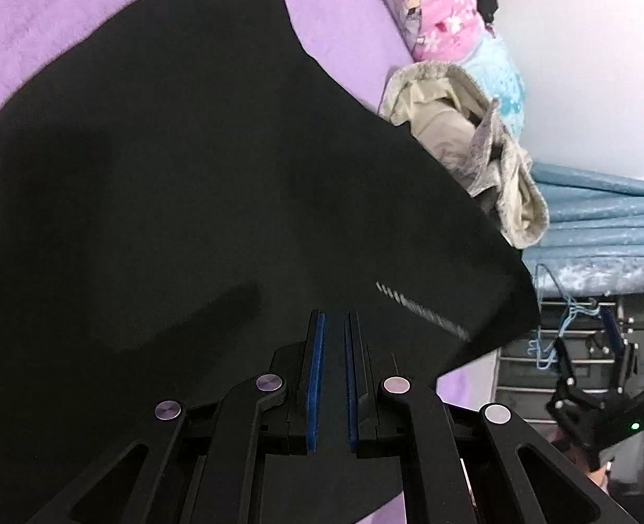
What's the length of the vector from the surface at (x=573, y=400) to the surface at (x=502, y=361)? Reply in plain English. The distance is about 1109 millimeters.
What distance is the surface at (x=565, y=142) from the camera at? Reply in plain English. That's 1018 millimeters.
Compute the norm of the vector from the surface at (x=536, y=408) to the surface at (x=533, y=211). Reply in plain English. I get 978 millimeters.
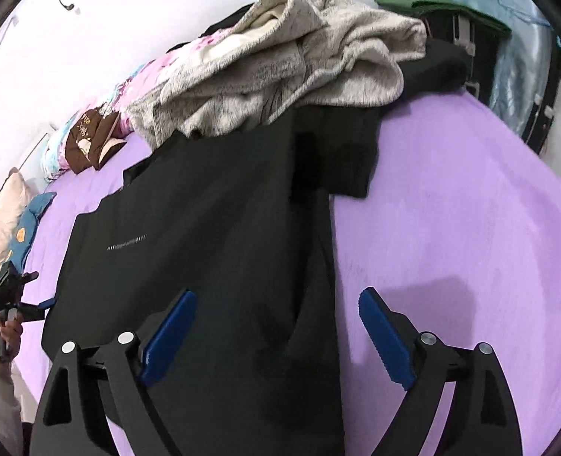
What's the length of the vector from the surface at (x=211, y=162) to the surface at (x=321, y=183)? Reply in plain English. The distance is about 124 millimeters.
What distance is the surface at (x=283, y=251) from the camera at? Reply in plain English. That's 183 millimeters.
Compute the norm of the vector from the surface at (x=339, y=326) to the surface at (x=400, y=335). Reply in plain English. I get 114 millimeters.
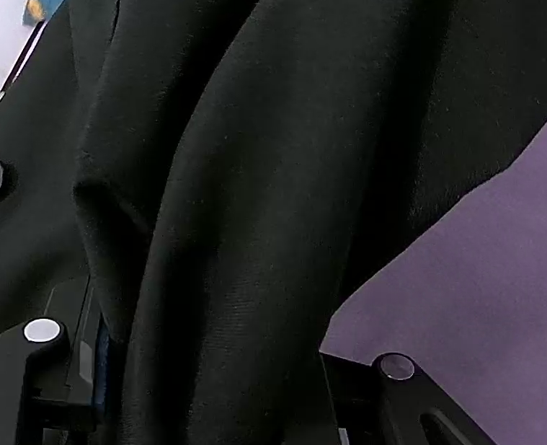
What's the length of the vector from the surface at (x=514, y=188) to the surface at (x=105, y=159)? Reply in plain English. The distance is about 232 millimeters.
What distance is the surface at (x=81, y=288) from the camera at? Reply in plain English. That's 91 millimeters.
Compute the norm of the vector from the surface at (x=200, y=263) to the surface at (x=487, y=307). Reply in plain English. I get 209 millimeters.
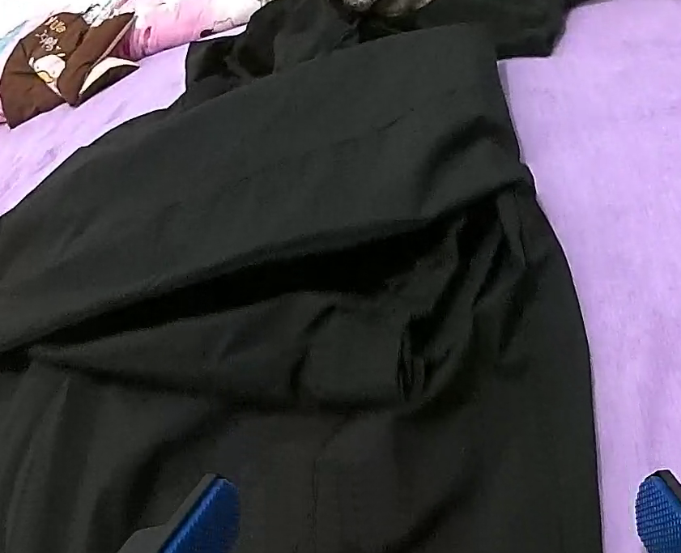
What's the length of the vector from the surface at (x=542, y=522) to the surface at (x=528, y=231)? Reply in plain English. The distance is about 127 millimeters.
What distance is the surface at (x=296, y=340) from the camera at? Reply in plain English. That's 211 millimeters.
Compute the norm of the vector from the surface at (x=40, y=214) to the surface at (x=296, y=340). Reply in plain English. I get 314 millimeters.
